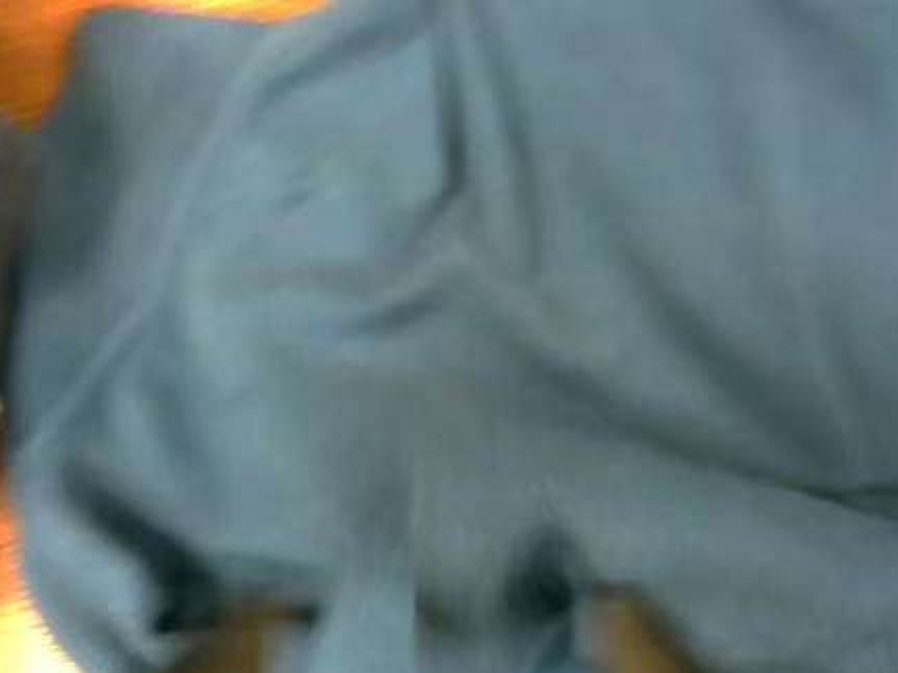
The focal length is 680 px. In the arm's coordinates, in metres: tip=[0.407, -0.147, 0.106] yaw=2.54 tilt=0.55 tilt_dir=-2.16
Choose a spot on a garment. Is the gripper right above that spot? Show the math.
Garment: at (517, 280)
Going straight down, the gripper lands at: (440, 521)
Error right in the image ≈ 0.023 m
Error up in the image ≈ 0.075 m
Image right, in the arm's axes = (cos(yaw), sin(yaw)) = (cos(2.54), sin(2.54)) = (-0.824, 0.566)
Image up, in the arm's axes = (-sin(yaw), cos(yaw)) = (-0.566, -0.824)
Move = error right × image right + error up × image up = 0.023 × (-0.824, 0.566) + 0.075 × (-0.566, -0.824) = (-0.061, -0.049) m
New position = tip + move = (0.407, -0.147) + (-0.061, -0.049) = (0.346, -0.196) m
Length of the move = √((-0.061)² + (-0.049)²) = 0.078 m
Lined up (within 0.02 m)? 0.078 ≥ 0.02, so no
